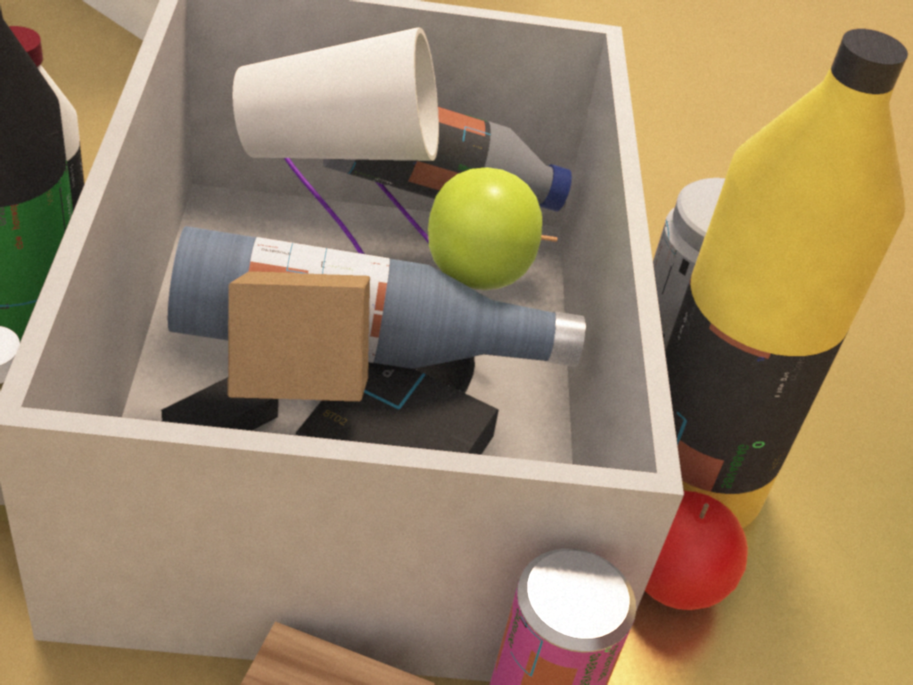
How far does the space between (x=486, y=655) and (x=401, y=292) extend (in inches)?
7.82

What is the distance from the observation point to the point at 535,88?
2.767 ft

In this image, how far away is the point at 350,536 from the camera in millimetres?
562

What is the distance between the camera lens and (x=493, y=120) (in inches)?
33.96

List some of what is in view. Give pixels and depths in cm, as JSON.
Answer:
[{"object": "bottle", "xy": [785, 274], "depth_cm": 59.5}, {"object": "cup", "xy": [342, 102], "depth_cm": 69.8}]

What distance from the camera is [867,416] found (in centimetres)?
82.7

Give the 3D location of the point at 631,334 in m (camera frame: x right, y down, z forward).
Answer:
(0.090, -0.004, 0.627)

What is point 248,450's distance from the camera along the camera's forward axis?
20.54 inches

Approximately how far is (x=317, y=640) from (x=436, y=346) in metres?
0.173

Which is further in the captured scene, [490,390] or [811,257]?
[490,390]

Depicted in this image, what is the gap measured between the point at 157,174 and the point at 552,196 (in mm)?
259

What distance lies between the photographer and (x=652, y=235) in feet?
3.082

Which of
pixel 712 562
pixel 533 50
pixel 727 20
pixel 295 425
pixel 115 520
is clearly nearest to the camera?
pixel 115 520

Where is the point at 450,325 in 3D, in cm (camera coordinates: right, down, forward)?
(-0.3, -1.0, 67.5)

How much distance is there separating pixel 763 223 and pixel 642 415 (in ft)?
0.358

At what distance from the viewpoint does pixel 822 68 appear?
3.791 feet

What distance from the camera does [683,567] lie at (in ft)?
2.154

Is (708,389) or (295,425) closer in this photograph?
(708,389)
